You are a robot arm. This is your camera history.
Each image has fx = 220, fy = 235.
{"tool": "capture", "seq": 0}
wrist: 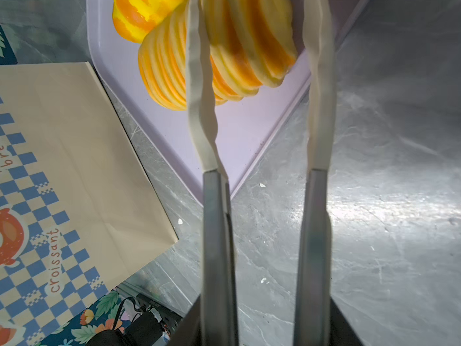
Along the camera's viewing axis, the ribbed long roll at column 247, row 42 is 12.1 cm out.
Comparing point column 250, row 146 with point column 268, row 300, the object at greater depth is point column 268, row 300.
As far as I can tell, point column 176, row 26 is 15.1 cm from the camera.
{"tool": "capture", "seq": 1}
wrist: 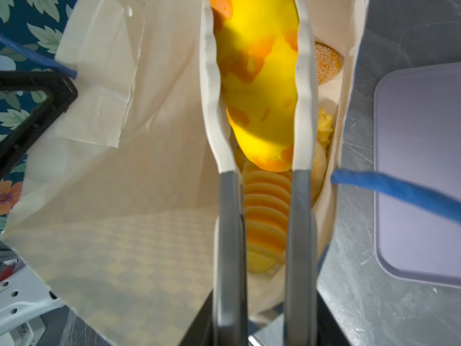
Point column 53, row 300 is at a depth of 31.8 cm.
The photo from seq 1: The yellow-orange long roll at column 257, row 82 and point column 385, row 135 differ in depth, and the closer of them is the yellow-orange long roll at column 257, row 82.
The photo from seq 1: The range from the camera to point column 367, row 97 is 30.4 cm.
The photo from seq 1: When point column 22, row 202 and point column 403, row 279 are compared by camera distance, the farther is point column 403, row 279.
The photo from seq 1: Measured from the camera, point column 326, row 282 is 31.7 cm away.
